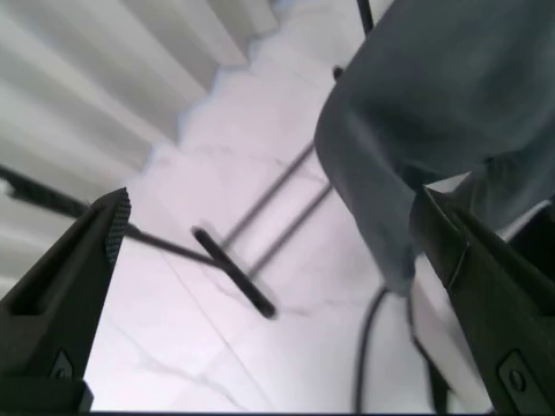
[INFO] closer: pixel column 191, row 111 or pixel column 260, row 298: Pixel column 260, row 298
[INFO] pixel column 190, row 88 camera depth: 5 feet
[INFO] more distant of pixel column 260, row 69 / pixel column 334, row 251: Pixel column 260, row 69
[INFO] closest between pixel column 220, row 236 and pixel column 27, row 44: Pixel column 27, row 44
